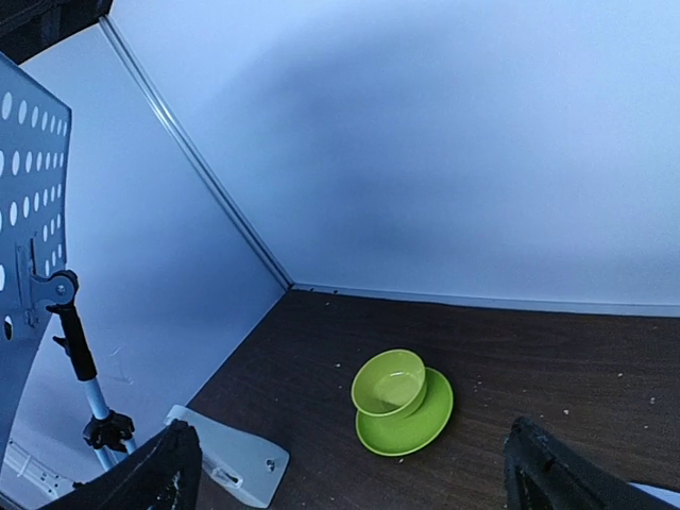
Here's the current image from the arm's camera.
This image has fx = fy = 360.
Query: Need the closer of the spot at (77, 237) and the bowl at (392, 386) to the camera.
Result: bowl at (392, 386)
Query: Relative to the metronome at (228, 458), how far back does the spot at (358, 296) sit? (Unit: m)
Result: 0.37
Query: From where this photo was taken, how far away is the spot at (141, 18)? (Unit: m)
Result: 0.64
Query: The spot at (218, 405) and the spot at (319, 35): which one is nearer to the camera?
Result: spot at (319, 35)
